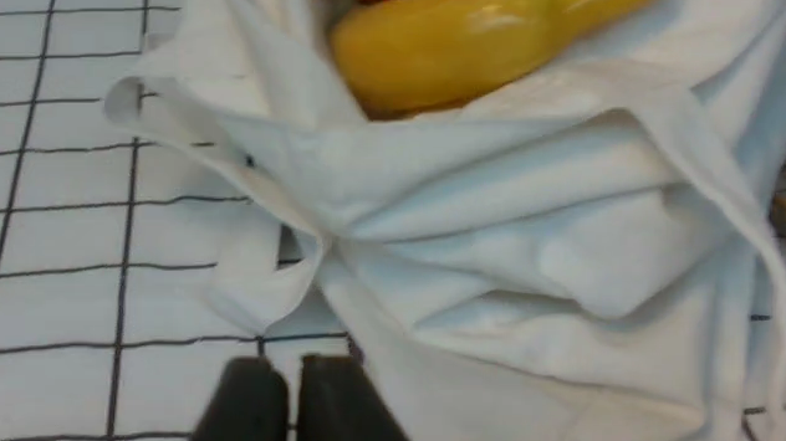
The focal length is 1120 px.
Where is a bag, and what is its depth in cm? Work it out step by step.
Location: (542, 260)
Edge pixels: (162, 143), (774, 176)
Size in the image = √((774 − 162)² + (176 − 143)²) = 613 px
Physical size ≈ 19.2 cm
Distance = focal length × physical size / size in the image = 1120 × 19.2 / 613 = 35.1 cm
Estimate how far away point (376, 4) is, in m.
0.369
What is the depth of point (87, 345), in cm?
36.8
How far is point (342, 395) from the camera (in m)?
0.104
